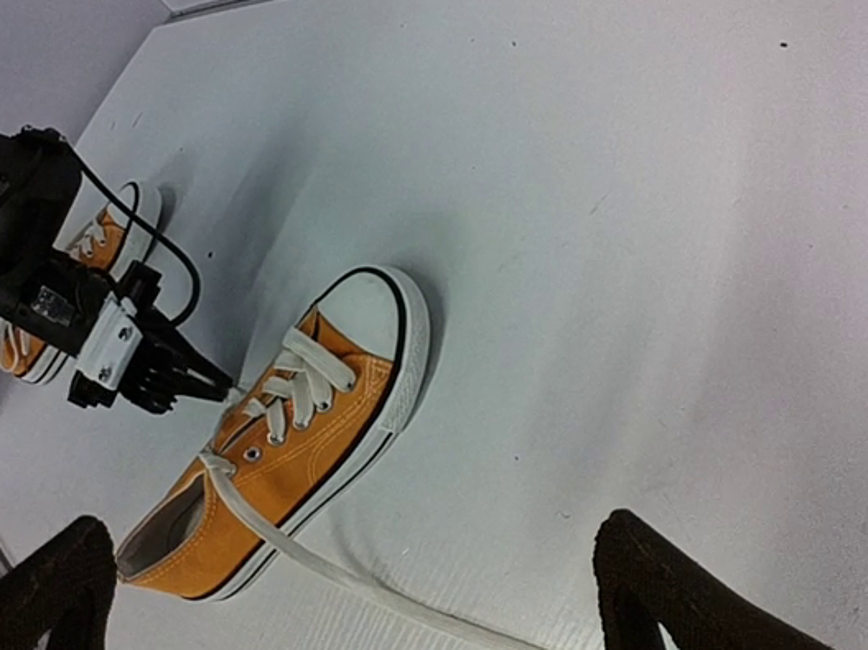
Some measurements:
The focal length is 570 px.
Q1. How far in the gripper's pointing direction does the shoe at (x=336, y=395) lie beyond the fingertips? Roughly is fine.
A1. About 179mm

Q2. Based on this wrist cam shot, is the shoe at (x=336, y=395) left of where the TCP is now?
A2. Yes

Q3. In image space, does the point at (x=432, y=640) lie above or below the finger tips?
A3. Below

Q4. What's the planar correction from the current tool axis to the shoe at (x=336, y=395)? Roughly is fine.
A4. Left 12mm / down 112mm

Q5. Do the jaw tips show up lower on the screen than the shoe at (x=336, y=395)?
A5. Yes

